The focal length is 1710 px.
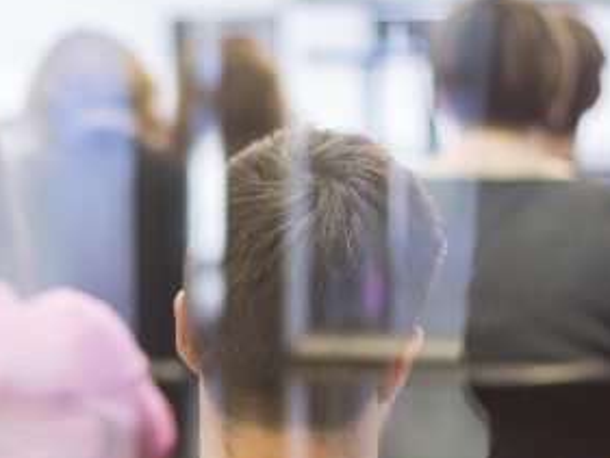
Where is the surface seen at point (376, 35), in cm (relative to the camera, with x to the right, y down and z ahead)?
(18, -49, 438)

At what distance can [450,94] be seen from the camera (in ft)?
7.12

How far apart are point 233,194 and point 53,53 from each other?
1.75 m

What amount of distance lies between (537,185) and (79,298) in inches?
22.0

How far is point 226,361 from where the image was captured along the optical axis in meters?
1.09

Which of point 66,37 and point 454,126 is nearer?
point 454,126

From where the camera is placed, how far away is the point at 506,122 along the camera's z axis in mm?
2116

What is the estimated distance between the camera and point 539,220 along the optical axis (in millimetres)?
2064

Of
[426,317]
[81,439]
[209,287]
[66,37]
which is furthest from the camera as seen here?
[66,37]

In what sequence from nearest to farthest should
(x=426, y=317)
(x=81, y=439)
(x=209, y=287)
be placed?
(x=209, y=287) < (x=426, y=317) < (x=81, y=439)

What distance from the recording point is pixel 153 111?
8.72ft

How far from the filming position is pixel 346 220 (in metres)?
1.09

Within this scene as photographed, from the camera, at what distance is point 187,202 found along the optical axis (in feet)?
7.34

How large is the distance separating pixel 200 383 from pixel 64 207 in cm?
140

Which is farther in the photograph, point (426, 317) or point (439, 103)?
point (439, 103)

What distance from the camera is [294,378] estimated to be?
42.7 inches

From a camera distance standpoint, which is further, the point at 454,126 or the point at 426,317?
the point at 454,126

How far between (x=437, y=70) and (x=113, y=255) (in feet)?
1.84

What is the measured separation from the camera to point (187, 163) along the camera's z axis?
2.41 metres

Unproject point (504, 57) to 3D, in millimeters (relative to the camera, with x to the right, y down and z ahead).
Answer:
(243, -211, 2132)

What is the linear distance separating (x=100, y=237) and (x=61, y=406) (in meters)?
0.56

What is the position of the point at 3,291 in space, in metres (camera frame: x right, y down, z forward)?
(-0.35, 0.07, 1.97)

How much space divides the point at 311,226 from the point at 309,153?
50 mm
